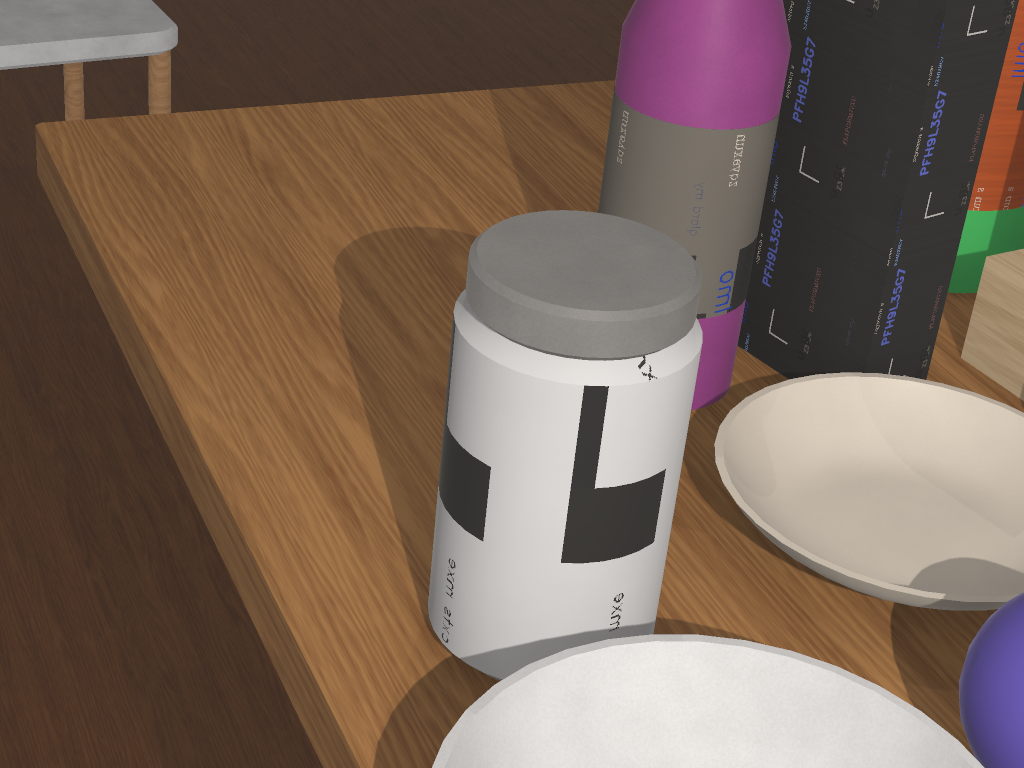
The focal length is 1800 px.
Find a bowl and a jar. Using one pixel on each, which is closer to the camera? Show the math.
Bowl: at (885, 485), depth: about 64.4 cm
Jar: at (562, 436), depth: about 48.4 cm
Comparison: 48.4 < 64.4
Answer: jar
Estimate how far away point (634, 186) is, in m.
0.64
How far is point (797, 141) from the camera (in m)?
0.68
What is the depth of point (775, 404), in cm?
65.3
